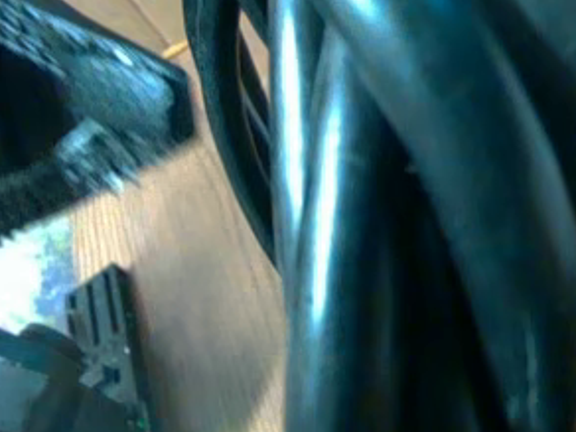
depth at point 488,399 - 0.06 metres
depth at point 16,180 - 0.16 metres
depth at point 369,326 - 0.06 metres
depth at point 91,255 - 0.75 metres
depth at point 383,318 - 0.06 metres
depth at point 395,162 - 0.06 metres
